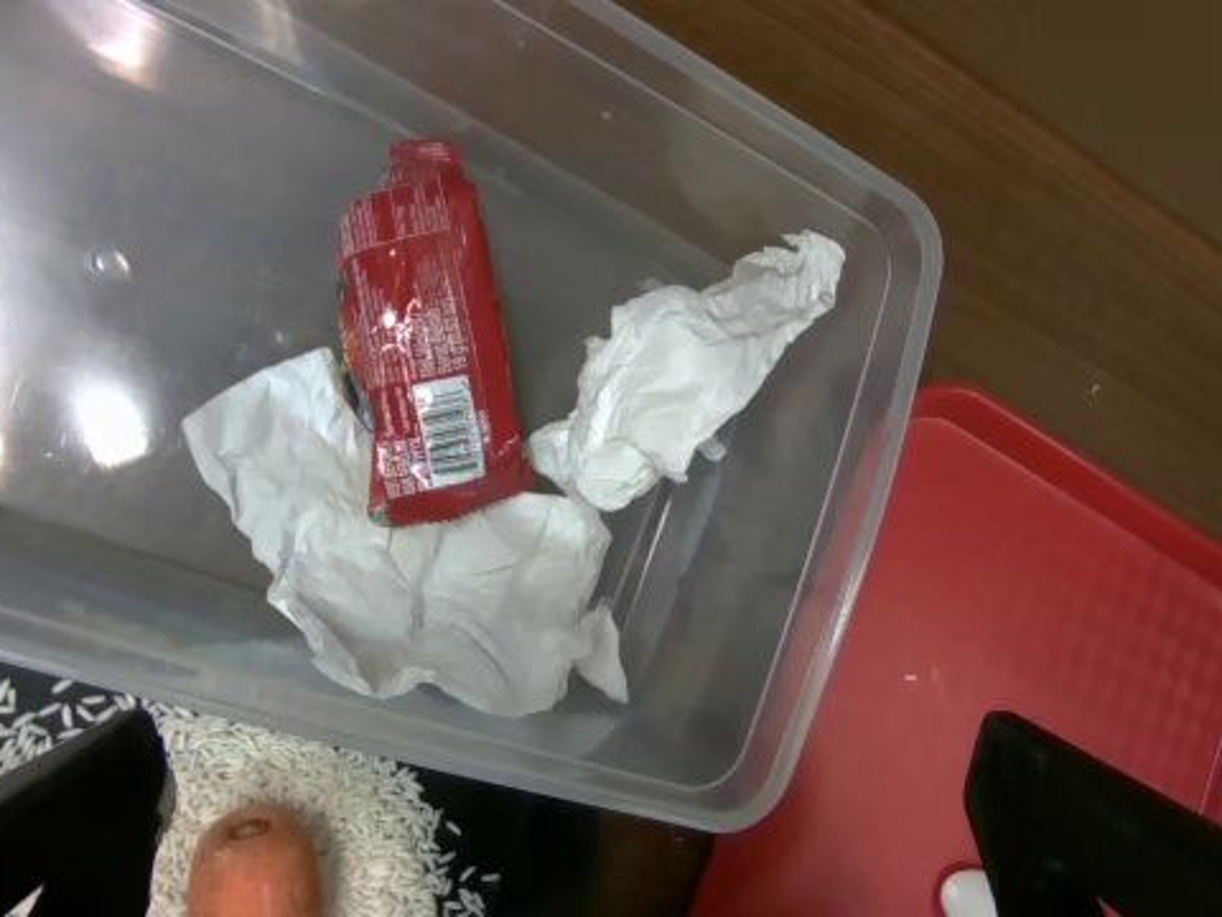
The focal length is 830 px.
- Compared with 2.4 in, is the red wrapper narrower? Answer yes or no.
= yes
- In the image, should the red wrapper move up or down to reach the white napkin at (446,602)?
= down
